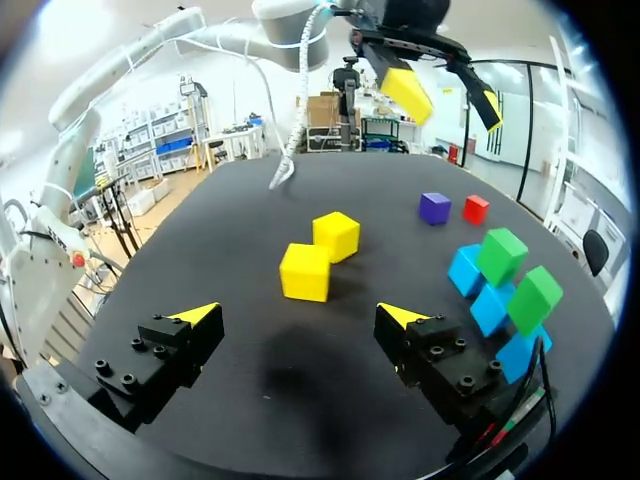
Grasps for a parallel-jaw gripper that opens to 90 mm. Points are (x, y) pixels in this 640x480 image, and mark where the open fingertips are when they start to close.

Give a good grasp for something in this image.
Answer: [[274, 276], [344, 283]]

